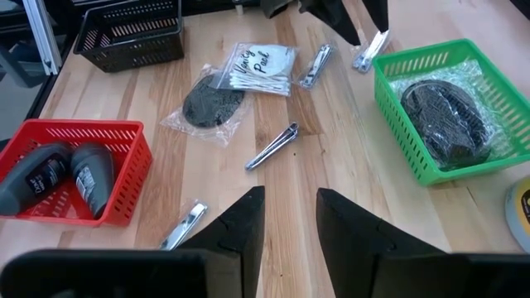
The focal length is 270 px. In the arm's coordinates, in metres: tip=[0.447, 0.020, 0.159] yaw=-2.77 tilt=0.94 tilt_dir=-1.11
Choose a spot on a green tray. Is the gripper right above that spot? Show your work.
Green tray: at (420, 60)
Spot straight below the gripper: (297, 268)
Error right in the picture ≈ 0.155 m
Error up in the picture ≈ 0.210 m
Picture right, in the arm's axes = (cos(yaw), sin(yaw)) = (cos(-2.77), sin(-2.77)) = (-0.932, -0.363)
Picture up, in the arm's axes = (-sin(yaw), cos(yaw)) = (0.363, -0.932)
Move = error right × picture right + error up × picture up = 0.155 × (-0.932, -0.363) + 0.210 × (0.363, -0.932) = (-0.068, -0.252) m
New position = tip + move = (0.447, 0.020) + (-0.068, -0.252) = (0.379, -0.232) m
Length of the move = √((-0.068)² + (-0.252)²) = 0.261 m
Lined up (within 0.02 m)? 0.261 ≥ 0.02, so no
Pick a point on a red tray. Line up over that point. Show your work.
Red tray: at (63, 209)
Spot straight below the gripper: (297, 268)
Error right in the picture ≈ -0.261 m
Error up in the picture ≈ 0.064 m
Picture right, in the arm's axes = (cos(yaw), sin(yaw)) = (cos(-2.77), sin(-2.77)) = (-0.932, -0.363)
Picture up, in the arm's axes = (-sin(yaw), cos(yaw)) = (0.363, -0.932)
Move = error right × picture right + error up × picture up = -0.261 × (-0.932, -0.363) + 0.064 × (0.363, -0.932) = (0.266, 0.035) m
New position = tip + move = (0.447, 0.020) + (0.266, 0.035) = (0.713, 0.055) m
Length of the move = √(0.266² + 0.035²) = 0.268 m
Already lined up (within 0.02 m)? 0.268 ≥ 0.02, so no
